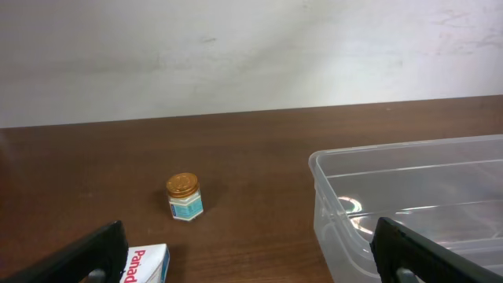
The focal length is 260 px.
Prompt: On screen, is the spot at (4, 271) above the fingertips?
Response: No

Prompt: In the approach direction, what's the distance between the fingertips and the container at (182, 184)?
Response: 18.4 cm

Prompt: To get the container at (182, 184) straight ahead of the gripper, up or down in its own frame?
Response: Down

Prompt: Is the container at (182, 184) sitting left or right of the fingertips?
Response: Left

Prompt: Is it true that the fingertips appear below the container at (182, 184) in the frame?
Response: Yes

